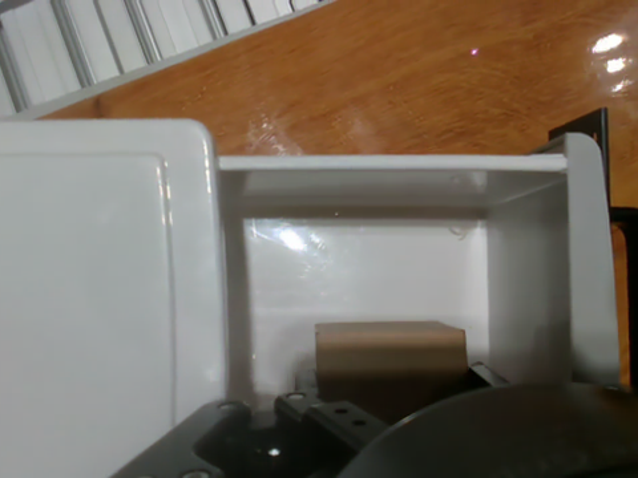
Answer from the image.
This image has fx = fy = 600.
How far away does the spot at pixel 368,161 sit from the point where this was shot in centimetres? Roughly is fine.
19

what is distance between the spot at pixel 165,256 and the spot at pixel 368,161
Measure in centimetres. Roughly is fine.
7

How far back from the lens is the spot at pixel 625,145 in centimetres? Roughly is fine.
39

Estimate the camera's range to the spot at pixel 83,453. Measure in centimetres. Roughly is fine.
17

Camera-to-spot at pixel 267,302 range in centimetres? Roughly is fine.
27

